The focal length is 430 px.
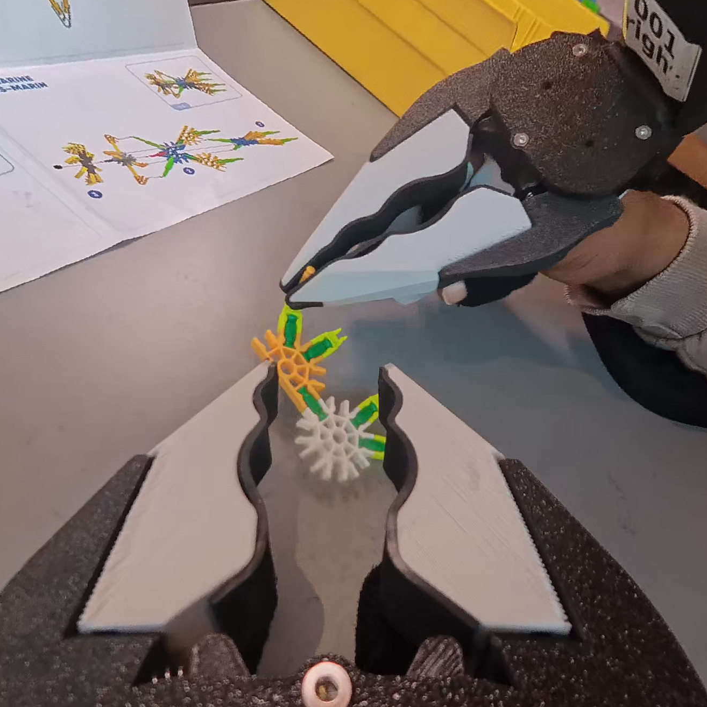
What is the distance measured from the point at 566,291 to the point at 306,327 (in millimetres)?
231

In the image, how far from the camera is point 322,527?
0.172 m

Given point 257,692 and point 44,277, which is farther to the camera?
point 44,277

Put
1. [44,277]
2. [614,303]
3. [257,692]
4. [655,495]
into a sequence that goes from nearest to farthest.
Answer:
[257,692] → [44,277] → [655,495] → [614,303]

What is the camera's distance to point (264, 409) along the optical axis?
0.370 feet

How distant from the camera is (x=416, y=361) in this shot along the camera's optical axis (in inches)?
10.03

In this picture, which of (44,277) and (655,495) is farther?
(655,495)

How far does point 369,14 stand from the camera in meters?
0.422

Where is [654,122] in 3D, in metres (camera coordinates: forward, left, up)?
(0.185, -0.114, 0.084)

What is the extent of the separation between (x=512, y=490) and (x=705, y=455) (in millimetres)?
303

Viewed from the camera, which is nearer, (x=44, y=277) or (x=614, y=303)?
(x=44, y=277)

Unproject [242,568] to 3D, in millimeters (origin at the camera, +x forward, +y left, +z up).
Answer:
(65, 18, -35)

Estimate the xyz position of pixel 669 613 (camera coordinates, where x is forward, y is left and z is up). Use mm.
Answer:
(208, -159, -133)

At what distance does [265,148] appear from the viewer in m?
0.331

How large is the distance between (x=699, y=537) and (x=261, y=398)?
0.281 meters

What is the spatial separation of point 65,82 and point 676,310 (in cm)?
40.0

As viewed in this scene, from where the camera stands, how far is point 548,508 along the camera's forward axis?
0.081 m

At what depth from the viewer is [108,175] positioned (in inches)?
10.04

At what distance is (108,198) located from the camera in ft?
0.802

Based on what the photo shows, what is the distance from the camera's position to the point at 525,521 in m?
0.078

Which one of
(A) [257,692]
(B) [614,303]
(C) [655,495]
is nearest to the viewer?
(A) [257,692]

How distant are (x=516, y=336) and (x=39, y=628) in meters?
0.297

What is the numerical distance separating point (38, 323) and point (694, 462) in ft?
1.269
